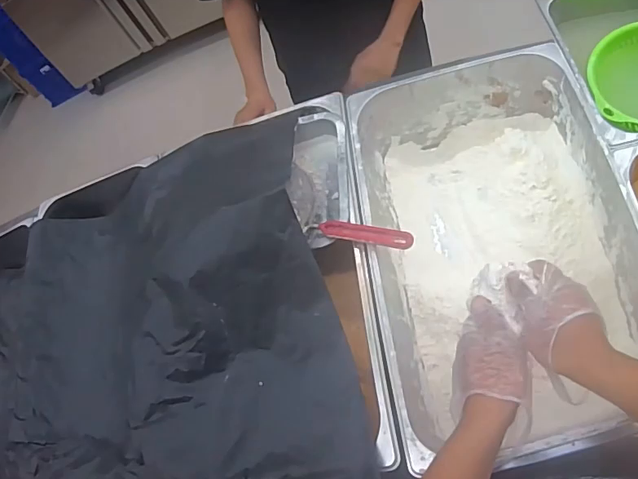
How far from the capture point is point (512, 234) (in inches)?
27.15

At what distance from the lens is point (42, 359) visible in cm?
76.5

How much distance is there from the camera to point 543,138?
70.2 centimetres

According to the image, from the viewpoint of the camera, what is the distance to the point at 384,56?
3.181 feet

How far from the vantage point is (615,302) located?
59.1 cm

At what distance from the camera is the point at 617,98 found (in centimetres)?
70.7

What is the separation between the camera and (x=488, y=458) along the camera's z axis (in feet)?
1.349

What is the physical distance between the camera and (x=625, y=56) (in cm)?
67.2

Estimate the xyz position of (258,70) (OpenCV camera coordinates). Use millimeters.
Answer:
(-133, -333, 970)

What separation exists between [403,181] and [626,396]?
0.503m

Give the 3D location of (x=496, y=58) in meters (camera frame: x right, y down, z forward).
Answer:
(0.250, -0.266, 0.668)

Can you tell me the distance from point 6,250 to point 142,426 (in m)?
0.609

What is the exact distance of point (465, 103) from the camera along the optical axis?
72.8 centimetres

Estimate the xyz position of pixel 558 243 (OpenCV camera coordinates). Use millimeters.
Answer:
(326, 7, 634)
